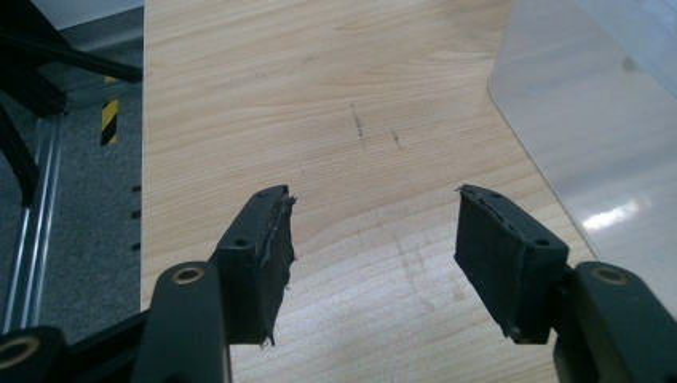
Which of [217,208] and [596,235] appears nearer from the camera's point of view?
[596,235]

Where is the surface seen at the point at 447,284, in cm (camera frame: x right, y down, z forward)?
(5.6, 4.8, 17.8)

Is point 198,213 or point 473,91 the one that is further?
point 473,91

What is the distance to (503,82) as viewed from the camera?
8.25 inches

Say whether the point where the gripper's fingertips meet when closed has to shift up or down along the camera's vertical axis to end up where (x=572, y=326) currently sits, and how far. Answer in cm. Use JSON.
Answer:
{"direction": "down", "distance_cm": 1.9}

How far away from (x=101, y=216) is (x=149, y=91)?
2.819ft

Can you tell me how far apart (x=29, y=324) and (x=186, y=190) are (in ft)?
3.115

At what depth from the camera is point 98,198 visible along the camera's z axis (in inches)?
38.34

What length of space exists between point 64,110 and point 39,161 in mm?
193

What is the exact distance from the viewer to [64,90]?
3.890ft

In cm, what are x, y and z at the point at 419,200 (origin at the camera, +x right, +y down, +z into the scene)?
(4.6, 0.5, 20.2)

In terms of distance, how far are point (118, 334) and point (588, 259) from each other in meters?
0.202

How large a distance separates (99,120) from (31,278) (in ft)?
1.654

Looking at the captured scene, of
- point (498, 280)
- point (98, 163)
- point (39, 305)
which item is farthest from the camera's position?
point (98, 163)

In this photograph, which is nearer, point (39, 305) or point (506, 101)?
point (506, 101)

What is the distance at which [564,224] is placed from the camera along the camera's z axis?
0.609 feet

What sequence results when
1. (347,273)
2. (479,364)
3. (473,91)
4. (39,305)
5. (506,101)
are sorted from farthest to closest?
(39,305) → (473,91) → (506,101) → (347,273) → (479,364)

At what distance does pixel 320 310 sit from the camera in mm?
179

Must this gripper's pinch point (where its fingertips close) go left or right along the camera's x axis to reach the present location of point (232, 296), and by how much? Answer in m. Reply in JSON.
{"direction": "left", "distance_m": 0.032}

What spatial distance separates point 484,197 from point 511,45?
0.467ft

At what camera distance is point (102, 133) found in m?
1.081

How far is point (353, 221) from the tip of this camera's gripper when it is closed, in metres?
0.088

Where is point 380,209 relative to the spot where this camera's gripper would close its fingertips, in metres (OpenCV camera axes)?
(0.015, 0.004, 0.088)

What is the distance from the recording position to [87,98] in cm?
116.0

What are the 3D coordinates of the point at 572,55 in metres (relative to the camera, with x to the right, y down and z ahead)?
(0.104, -0.060, 0.153)

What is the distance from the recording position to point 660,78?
0.117 meters

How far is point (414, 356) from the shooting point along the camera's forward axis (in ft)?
0.538
